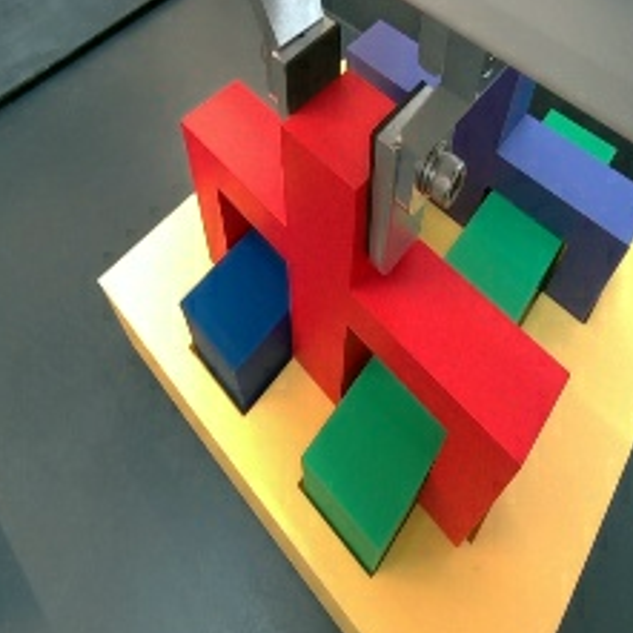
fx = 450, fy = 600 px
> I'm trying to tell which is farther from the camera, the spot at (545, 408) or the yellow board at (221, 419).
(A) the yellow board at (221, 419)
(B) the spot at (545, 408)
A
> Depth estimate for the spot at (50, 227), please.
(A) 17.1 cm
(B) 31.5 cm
B
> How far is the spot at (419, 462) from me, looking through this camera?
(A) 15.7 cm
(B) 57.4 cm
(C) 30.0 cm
A
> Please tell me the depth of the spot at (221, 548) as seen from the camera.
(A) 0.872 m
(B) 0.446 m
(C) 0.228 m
C
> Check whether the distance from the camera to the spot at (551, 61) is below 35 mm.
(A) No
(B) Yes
A
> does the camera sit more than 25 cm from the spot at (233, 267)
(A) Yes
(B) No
B
